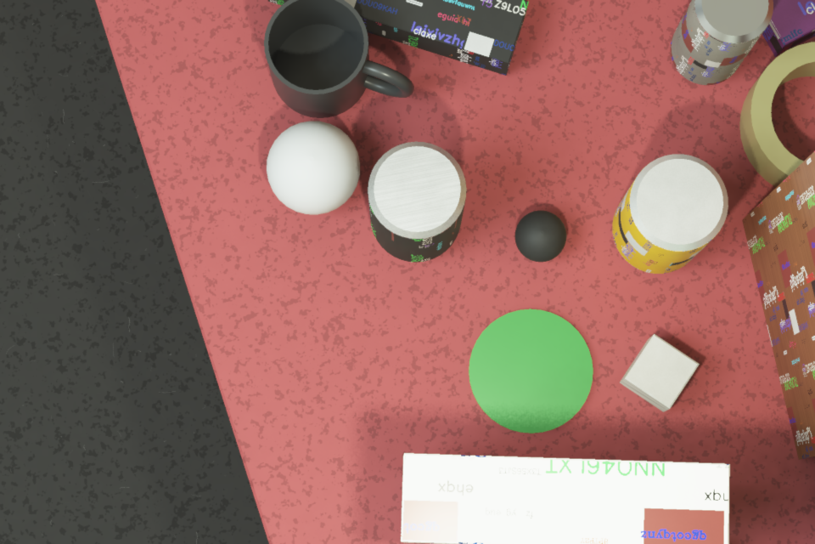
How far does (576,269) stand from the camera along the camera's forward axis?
1478 millimetres

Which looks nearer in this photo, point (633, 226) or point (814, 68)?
point (633, 226)

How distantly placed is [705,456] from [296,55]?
0.415 m

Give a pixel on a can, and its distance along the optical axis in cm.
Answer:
[416, 201], 136.1 cm

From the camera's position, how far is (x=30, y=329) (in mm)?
2161

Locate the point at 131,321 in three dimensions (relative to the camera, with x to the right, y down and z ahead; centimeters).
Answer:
(-29.3, 5.3, 216.2)

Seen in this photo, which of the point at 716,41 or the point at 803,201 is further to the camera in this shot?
the point at 716,41

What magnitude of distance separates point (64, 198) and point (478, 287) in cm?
82.3

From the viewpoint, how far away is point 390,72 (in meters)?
1.426

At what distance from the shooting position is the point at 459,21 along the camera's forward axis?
4.792 ft

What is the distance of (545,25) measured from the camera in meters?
1.502

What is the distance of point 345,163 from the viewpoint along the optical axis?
1.430 m

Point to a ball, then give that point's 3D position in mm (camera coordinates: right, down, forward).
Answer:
(313, 167), at (-65, -72, 1420)

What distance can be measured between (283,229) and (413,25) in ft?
0.573

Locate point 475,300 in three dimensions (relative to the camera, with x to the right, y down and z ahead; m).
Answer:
(0.049, 0.021, 1.475)

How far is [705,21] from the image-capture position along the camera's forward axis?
1.367 metres

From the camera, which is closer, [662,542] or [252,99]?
[662,542]

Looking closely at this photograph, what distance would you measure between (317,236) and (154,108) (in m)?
0.153

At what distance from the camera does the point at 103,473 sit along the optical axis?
7.023ft
